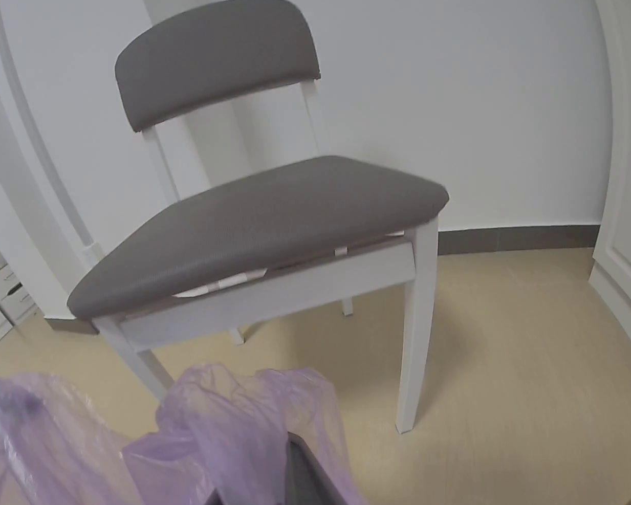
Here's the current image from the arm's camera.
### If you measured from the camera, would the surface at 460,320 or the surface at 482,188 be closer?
The surface at 460,320

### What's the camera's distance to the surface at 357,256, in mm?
~245 mm

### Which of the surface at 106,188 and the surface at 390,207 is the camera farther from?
The surface at 106,188

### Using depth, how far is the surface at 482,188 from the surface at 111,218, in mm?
~1217 mm

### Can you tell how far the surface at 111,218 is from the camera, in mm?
~745 mm

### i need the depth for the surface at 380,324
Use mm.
~689 mm

